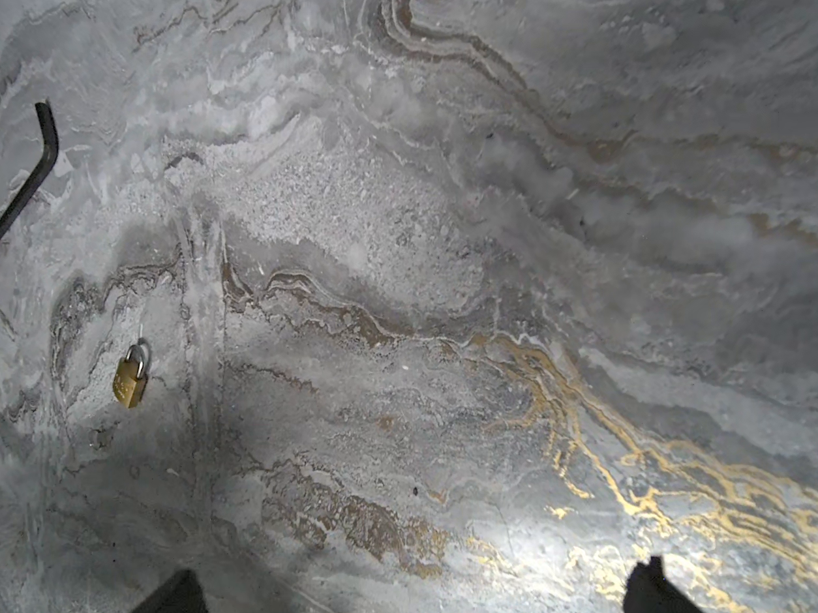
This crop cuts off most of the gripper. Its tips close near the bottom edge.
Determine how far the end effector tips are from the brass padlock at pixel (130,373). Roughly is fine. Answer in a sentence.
It measures 11 inches.
